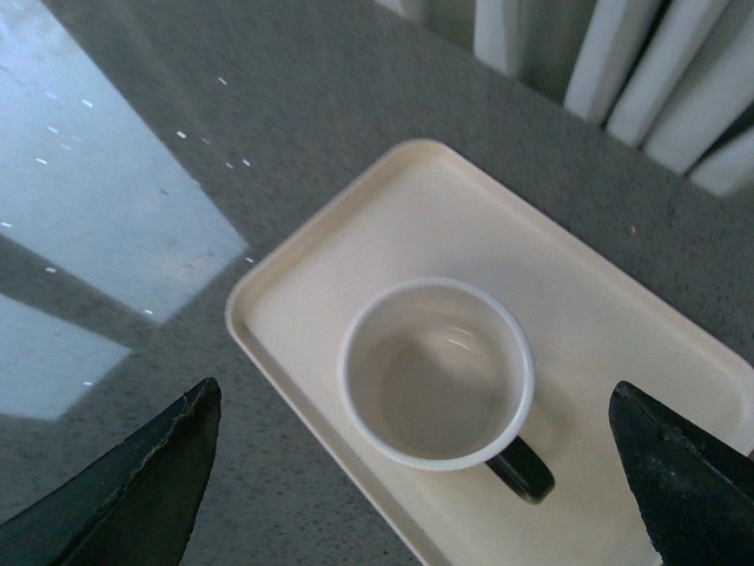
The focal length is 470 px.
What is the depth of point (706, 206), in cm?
38.6
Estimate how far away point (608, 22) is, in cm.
32.5
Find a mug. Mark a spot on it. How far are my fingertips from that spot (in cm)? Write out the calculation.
Where the fingertips would meet: at (414, 394), depth ≈ 10.0 cm
Mug: at (436, 368), depth ≈ 34.7 cm
Ahead = object depth - fingertip depth = 34.7 - 10.0 = 24.7 cm
Right of the fingertips ≈ 3.6 cm
Down from the fingertips ≈ 3.6 cm
Straight-line distance = sqrt(ahead^2 + right^2 + down^2) = sqrt(24.7^2 + 3.6^2 + 3.6^2) = 25.2 cm
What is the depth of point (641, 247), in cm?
37.7
